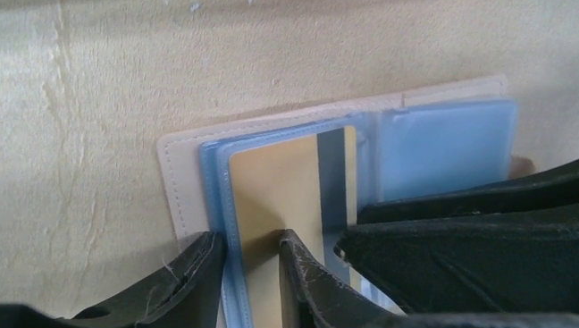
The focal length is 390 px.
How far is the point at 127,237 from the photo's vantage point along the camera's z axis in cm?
13.9

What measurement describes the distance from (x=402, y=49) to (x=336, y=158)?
5.3 centimetres

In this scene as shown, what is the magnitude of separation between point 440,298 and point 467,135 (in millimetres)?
85

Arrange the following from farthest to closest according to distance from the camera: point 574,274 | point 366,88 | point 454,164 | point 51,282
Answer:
point 454,164
point 366,88
point 51,282
point 574,274

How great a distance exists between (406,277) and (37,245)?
12.9 centimetres

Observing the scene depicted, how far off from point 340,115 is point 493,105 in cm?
8.1

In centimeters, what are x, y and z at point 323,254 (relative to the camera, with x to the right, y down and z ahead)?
(1.5, 3.9, 16.7)

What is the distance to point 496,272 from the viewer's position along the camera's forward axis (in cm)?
12.0

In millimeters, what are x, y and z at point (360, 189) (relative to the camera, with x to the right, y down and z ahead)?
(30, 11, 167)

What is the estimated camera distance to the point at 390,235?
135 mm

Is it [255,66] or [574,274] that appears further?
[255,66]

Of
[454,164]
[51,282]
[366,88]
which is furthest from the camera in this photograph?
[454,164]

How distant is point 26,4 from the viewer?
0.110 metres

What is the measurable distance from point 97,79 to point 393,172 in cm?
12.3

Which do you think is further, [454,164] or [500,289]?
[454,164]

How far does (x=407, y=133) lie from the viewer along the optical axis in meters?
0.171

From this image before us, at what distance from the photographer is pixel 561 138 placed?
0.216m

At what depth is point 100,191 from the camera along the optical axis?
0.131 m

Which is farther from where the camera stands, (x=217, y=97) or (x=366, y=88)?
(x=366, y=88)

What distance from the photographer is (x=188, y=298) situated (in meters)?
0.080

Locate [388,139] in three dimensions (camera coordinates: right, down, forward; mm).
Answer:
(42, -10, 168)

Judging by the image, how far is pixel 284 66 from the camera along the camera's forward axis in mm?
146

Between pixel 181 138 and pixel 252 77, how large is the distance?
34 mm
